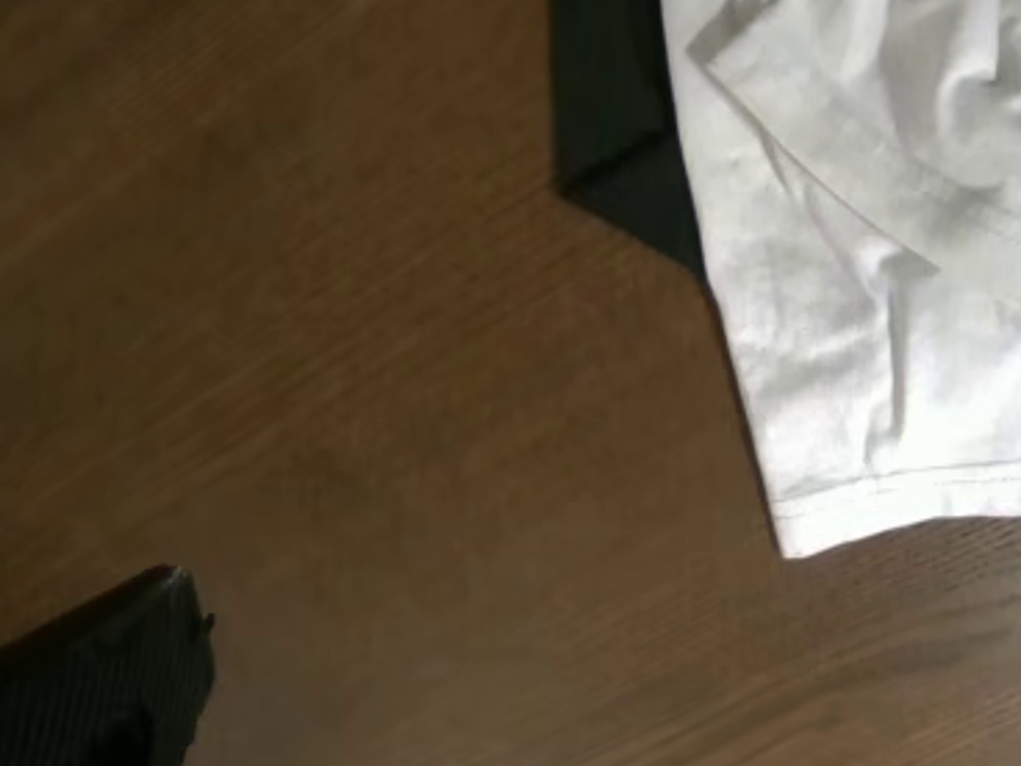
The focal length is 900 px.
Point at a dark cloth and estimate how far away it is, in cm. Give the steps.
Position in the image: (608, 45)
Edges: (551, 36), (662, 31)
Apparent size = √((662 - 551)² + (36 - 31)²) = 111 px
Actual size ≈ 3.4 cm
Distance from the camera = focal length × actual size / apparent size = 900 × 3.4 / 111 = 27.6 cm
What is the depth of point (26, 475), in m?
0.310
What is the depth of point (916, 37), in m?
0.246
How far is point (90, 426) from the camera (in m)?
0.305
